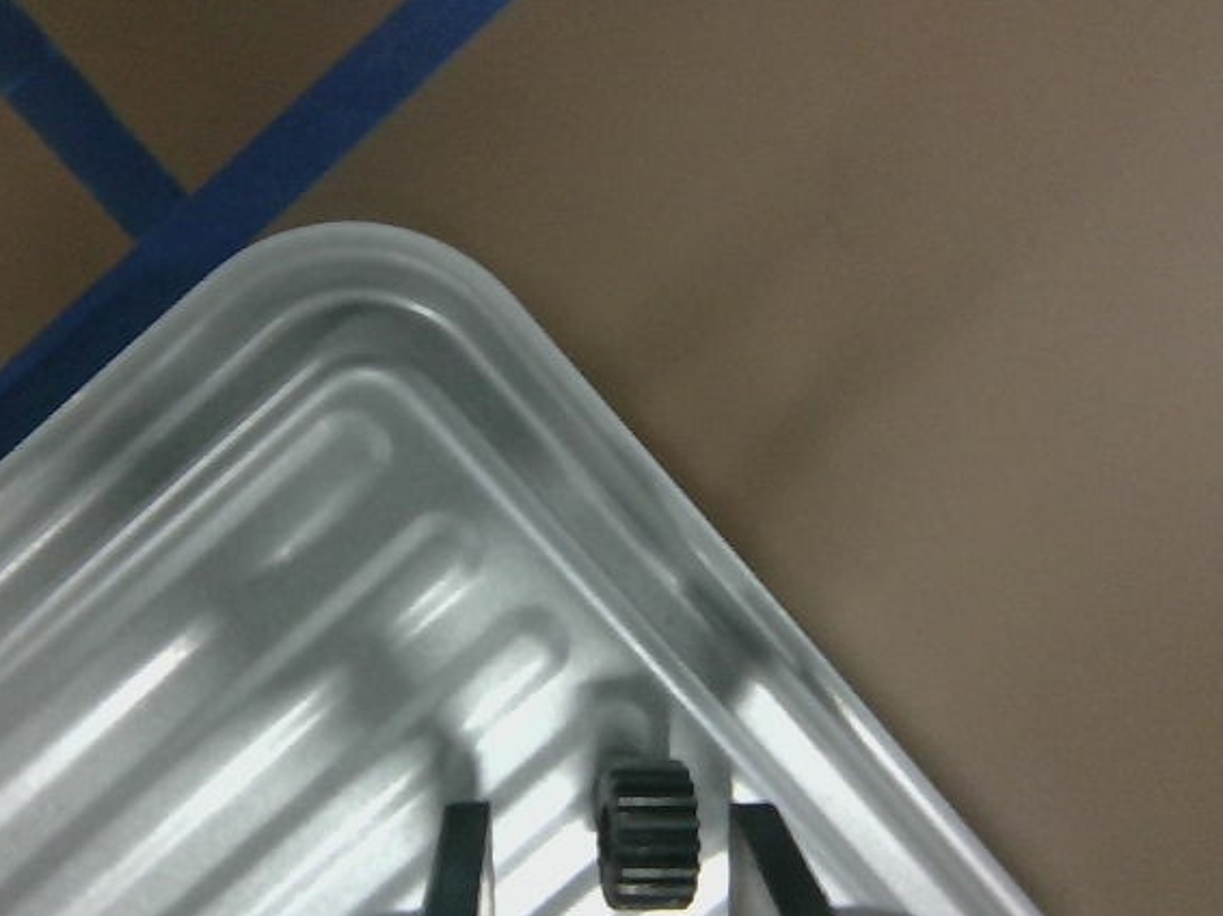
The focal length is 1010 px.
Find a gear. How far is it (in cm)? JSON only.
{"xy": [644, 800], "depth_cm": 14.5}
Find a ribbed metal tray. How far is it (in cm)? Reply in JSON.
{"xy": [338, 569], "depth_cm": 15.2}
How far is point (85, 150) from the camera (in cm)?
14.1
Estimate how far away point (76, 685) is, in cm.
15.0
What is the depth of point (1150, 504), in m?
0.166
